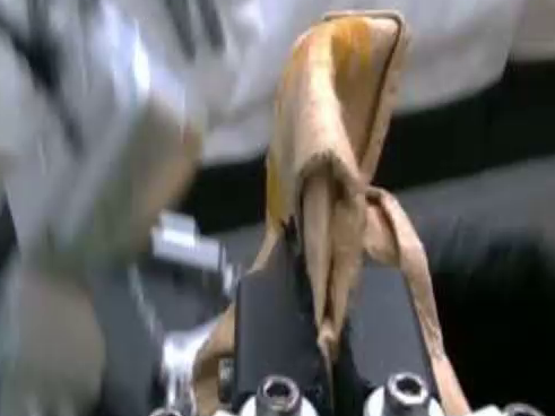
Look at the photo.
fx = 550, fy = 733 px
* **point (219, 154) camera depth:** 22.1 inches
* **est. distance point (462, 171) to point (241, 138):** 12.8 inches
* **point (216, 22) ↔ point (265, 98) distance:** 3.0 inches
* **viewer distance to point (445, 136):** 27.6 inches
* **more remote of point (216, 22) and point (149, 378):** point (216, 22)
